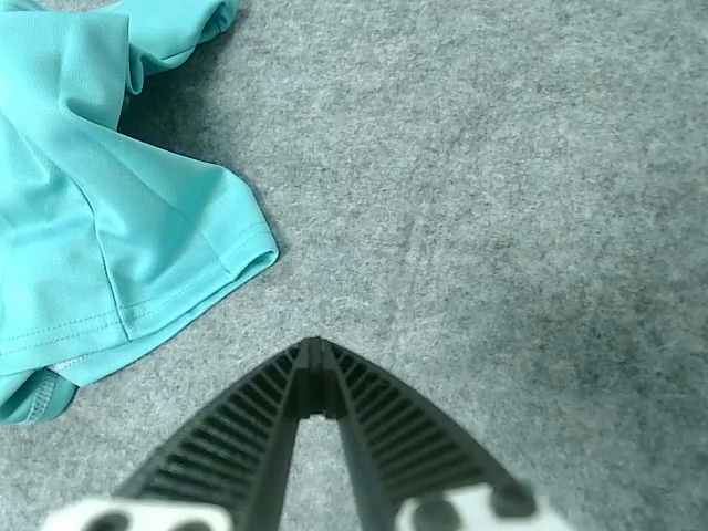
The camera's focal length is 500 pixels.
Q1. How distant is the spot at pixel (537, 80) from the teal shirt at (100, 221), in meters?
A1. 0.218 metres

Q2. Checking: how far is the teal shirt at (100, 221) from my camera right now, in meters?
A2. 0.240 metres

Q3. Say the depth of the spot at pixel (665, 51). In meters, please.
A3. 0.225 metres

